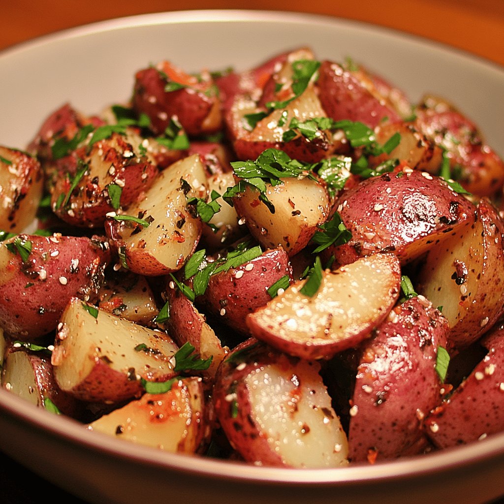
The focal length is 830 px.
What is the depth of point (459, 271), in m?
0.262
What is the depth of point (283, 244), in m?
0.265
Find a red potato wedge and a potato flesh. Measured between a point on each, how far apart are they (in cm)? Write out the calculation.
Red potato wedge: pixel (396, 381), depth ≈ 23.6 cm
Potato flesh: pixel (330, 308), depth ≈ 24.0 cm
Difference across the image ≈ 2.8 cm
Depth difference = 24.0 - 23.6 = 0.4 cm
Distance = √(difference across the image² + depth difference²) = √(2.8² + 0.4²) = 2.8 cm
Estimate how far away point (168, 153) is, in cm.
31.4
